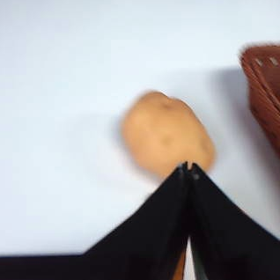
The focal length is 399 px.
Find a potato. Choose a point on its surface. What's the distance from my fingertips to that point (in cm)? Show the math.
Where the fingertips would meet: at (187, 177), depth: about 13.3 cm
Potato: at (165, 135), depth: about 32.4 cm
Forward = object depth - fingertip depth = 32.4 - 13.3 = 19.1 cm
Right of the fingertips: about -1.8 cm
Down from the fingertips: about 0.5 cm
Straight-line distance = sqrt(forward^2 + right^2 + down^2) = sqrt(19.1^2 + (-1.8)^2 + 0.5^2) = 19.2 cm
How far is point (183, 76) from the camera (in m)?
0.467
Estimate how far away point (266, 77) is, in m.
0.467
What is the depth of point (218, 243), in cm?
8.2
